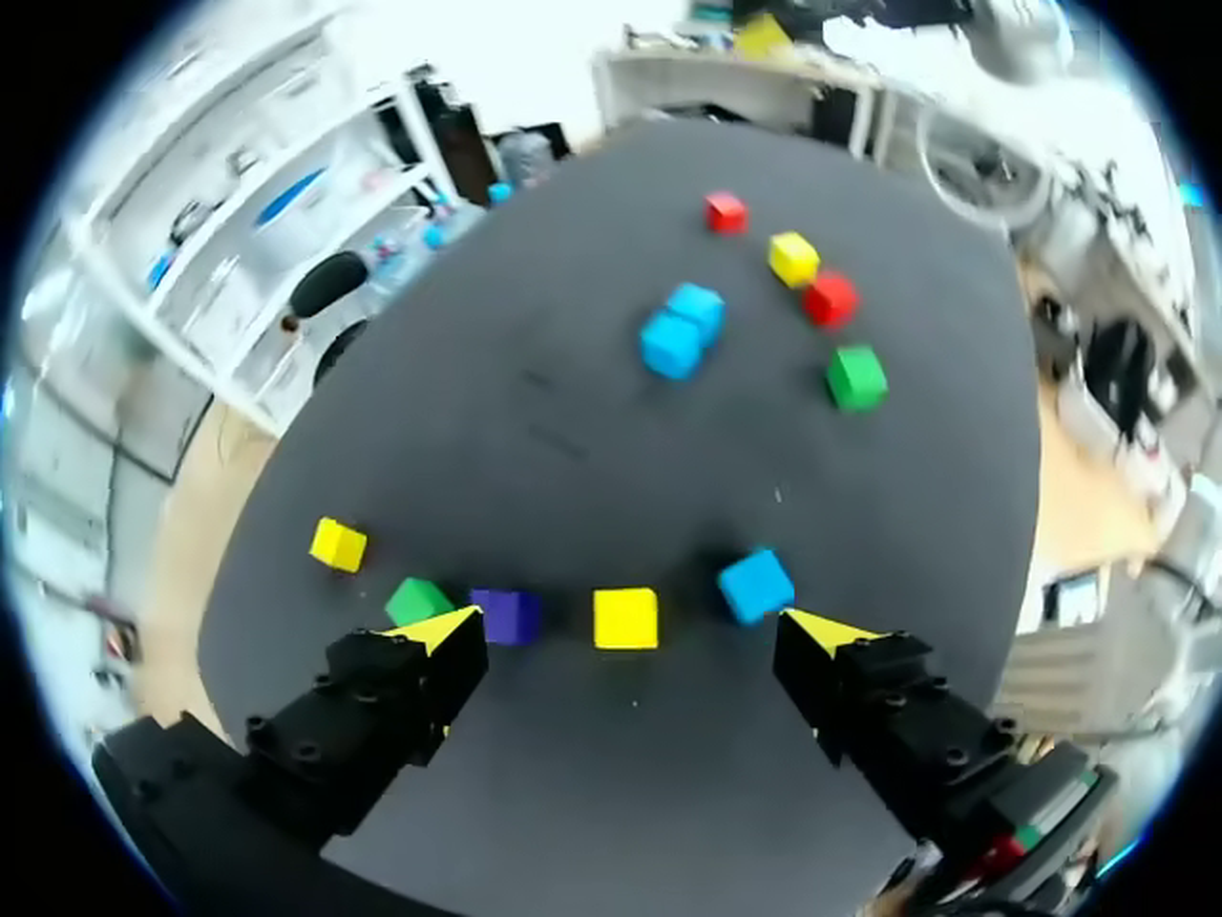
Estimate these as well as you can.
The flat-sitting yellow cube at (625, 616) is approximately 32 mm in width.
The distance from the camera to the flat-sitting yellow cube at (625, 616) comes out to 194 mm.
